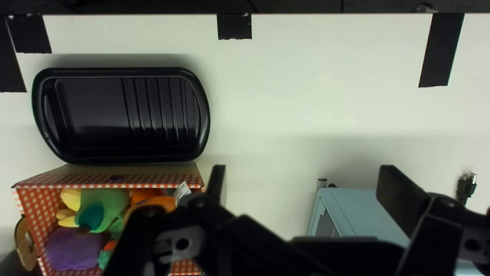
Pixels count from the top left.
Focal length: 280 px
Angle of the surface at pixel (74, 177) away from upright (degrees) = 12
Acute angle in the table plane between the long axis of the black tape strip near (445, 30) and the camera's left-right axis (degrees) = 87
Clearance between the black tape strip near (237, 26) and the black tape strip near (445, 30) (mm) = 274
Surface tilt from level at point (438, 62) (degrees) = 1
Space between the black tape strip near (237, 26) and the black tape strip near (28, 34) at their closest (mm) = 241
